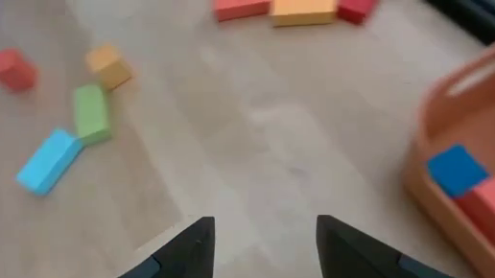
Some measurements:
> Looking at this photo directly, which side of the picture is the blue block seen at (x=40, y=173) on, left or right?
left
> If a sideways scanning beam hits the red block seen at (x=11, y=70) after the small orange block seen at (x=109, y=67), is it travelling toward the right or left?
left
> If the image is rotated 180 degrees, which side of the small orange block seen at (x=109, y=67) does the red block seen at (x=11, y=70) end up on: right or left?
right
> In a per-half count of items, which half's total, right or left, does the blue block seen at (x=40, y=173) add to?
left
